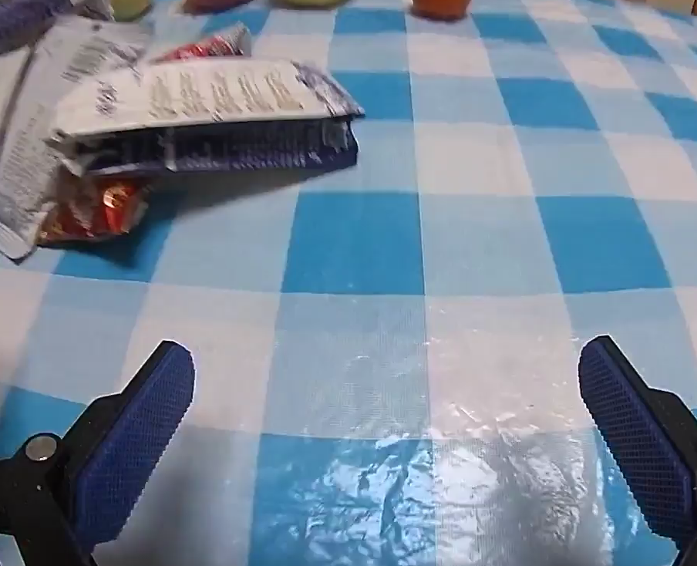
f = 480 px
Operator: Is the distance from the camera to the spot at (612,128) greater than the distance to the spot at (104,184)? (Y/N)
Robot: Y
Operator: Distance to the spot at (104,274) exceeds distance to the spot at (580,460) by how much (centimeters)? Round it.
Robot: 5 centimetres
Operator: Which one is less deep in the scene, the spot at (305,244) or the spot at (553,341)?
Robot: the spot at (553,341)
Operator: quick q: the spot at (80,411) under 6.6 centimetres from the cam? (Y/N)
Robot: N
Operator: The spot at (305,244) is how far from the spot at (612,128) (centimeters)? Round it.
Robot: 19 centimetres
